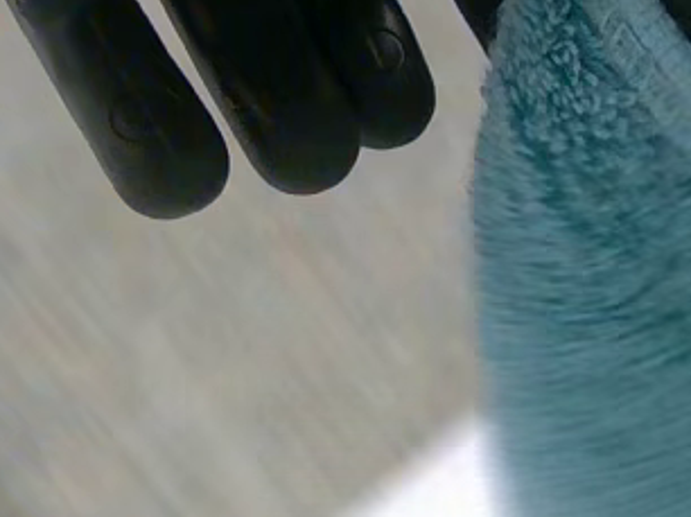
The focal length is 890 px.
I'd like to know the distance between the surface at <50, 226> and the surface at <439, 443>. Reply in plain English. The distance is about 29.2 cm.
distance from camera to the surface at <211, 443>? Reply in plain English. About 59.9 cm.
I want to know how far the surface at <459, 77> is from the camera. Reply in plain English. Roughly 58.7 cm.
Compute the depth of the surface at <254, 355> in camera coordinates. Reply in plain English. Roughly 59.6 cm from the viewpoint.
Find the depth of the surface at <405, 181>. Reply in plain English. The camera is 59.2 cm from the surface at <405, 181>.
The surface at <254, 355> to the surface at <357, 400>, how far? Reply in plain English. approx 7.6 cm
